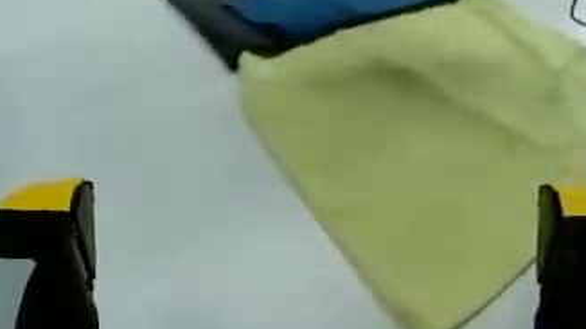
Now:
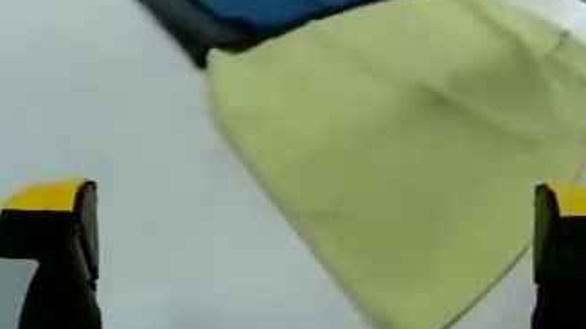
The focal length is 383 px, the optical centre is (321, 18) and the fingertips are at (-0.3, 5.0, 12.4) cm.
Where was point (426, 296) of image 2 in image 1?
[446, 290]
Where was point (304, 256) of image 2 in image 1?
[329, 251]
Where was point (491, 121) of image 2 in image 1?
[511, 131]
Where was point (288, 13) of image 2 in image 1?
[318, 21]
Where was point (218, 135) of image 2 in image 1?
[249, 136]
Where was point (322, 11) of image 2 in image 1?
[351, 21]
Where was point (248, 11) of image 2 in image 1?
[280, 18]
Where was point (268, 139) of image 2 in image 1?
[297, 140]
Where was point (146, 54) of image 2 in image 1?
[177, 57]
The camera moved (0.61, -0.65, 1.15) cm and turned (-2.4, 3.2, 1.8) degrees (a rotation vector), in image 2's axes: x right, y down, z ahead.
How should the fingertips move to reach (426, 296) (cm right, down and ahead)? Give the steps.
In image 1: (446, 290)
Lens distortion: large, but it has little effect on this depth
Without the rotation = (446, 290) rotated by (2.4, -3.2, -1.8) degrees = (427, 259)
Shift in y = 259 - 296 = -37 px
Pixels from centre = 259 - 18 = 241 px
Depth = (focal length * move down - pixels from centre * move ahead) / shift = (383 * (-0.65) - 241 * 1.15) / (-37) = (-248.95 - 277.15) / (-37) = -526.1 / (-37) = 14.2 cm
Right of the camera ≈ 5.0 cm
Down from the camera ≈ 13.2 cm
From the fingertips = (right, down, depth) - fingertips = (5.0, 13.2, 14.2) - (-0.3, 5.0, 12.4) = (5.3, 8.2, 1.8) cm
Would closing now pinch that exact spot? no
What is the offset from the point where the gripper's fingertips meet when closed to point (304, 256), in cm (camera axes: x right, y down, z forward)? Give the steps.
In image 1: (329, 251)
Lens distortion: too large to triangulate
Depth by eye ≈ 16.3 cm
Right of the camera ≈ -0.8 cm
Down from the camera ≈ 11.8 cm
From the fingertips = (right, down, depth) - fingertips = (-0.8, 11.8, 16.3) - (-0.3, 5.0, 12.4) = (-0.5, 6.8, 3.9) cm
Would closing now pinch that exact spot? no
